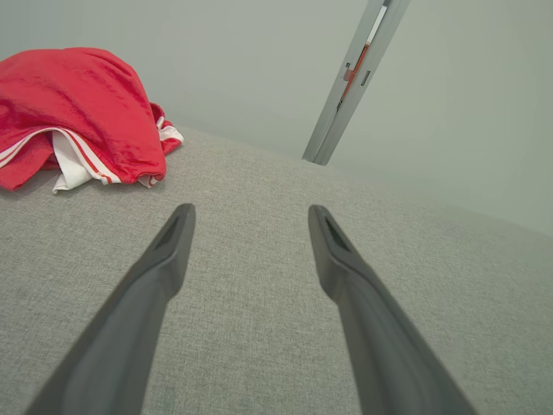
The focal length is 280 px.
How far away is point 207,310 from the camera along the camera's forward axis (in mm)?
204

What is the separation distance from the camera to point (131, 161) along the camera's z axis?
0.865ft

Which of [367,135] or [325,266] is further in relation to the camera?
[367,135]

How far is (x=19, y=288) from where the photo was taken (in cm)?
16.8

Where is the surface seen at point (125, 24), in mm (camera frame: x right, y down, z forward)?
(-345, -423, 587)

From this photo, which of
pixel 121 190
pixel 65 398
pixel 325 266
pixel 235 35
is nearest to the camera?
pixel 65 398

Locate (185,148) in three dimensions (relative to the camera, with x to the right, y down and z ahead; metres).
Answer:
(-0.125, -0.082, 0.372)

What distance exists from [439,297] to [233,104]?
0.602 m

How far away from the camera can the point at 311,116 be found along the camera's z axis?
727mm

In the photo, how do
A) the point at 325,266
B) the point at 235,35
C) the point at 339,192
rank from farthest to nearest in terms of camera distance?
1. the point at 235,35
2. the point at 339,192
3. the point at 325,266

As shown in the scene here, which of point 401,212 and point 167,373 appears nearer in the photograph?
point 167,373

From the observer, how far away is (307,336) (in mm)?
218

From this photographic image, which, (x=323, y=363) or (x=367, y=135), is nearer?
(x=323, y=363)

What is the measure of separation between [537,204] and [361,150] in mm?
578

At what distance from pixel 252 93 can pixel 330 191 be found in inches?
16.18

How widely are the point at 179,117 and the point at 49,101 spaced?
19.73 inches

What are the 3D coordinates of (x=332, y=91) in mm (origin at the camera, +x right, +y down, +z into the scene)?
(135, -284, 693)

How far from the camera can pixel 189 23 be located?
0.594 metres

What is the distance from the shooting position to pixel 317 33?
617 millimetres

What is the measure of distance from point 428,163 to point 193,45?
2.248 feet

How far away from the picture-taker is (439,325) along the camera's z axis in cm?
27.1

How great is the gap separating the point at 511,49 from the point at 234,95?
63.5 centimetres

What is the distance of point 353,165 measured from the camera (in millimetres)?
813
